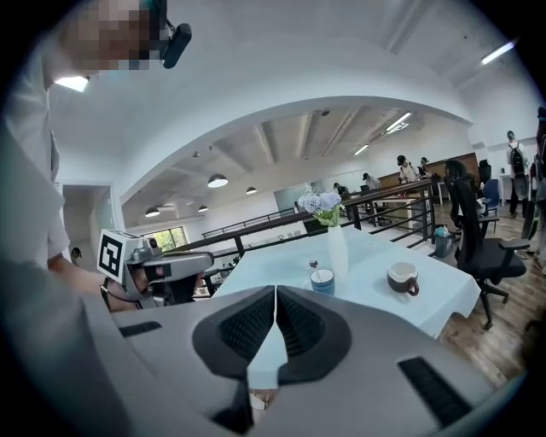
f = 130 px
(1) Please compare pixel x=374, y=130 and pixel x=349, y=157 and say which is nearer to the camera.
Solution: pixel x=374, y=130
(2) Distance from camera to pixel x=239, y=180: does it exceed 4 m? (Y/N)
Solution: Y.
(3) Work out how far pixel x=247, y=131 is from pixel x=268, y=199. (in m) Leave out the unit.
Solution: 3.15
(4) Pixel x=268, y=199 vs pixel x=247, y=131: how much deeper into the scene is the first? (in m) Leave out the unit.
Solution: 2.66
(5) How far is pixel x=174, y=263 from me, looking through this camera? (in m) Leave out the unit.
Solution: 0.16
